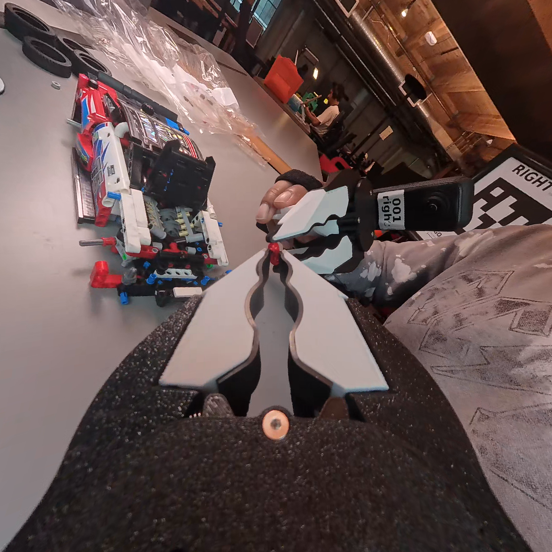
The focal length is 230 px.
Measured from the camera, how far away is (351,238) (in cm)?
22.7

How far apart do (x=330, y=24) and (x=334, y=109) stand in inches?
107.94

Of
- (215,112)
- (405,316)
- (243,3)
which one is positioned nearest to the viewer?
(405,316)

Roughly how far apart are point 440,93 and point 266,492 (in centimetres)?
717.1

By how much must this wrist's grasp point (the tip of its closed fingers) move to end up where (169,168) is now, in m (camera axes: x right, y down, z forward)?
(-0.090, -0.076, 0.042)

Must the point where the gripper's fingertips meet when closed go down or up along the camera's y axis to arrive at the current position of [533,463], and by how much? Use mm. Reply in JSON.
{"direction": "down", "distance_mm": 145}

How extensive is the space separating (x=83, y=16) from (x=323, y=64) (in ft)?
20.69

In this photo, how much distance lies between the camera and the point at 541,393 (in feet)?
0.59

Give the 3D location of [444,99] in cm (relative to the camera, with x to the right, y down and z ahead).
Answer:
(362.6, -380.6, 499.7)

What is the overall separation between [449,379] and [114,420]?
0.926 ft

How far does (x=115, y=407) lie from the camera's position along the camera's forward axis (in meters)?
0.06

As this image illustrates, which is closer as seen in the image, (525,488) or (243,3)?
(525,488)

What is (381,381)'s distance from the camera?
65 millimetres

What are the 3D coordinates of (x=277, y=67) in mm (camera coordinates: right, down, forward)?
(15, -2025, 2252)

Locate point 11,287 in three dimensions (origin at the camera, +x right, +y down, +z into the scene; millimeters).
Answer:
(-163, 7, 142)

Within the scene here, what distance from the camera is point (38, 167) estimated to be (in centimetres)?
20.0

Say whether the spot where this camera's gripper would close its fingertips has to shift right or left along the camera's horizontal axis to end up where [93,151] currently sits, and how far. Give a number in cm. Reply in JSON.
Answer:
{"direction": "left", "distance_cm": 17.1}

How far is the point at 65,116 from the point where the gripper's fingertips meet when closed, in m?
0.30

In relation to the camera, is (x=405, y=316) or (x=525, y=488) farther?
(x=405, y=316)

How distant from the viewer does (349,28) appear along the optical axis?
471.8 cm

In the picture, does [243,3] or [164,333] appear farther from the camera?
[243,3]

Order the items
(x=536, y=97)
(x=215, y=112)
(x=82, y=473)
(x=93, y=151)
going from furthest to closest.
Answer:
(x=536, y=97)
(x=215, y=112)
(x=93, y=151)
(x=82, y=473)

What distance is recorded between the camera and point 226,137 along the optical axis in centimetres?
56.3

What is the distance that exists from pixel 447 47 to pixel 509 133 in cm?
188.1

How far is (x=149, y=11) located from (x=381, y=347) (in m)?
1.06

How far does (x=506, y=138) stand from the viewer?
4.19 m

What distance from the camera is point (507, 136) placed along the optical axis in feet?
13.50
